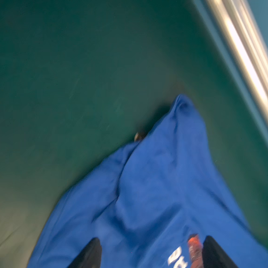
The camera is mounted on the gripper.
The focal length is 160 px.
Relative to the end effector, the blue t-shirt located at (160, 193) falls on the right.
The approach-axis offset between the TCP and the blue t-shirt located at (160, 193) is 16 cm.
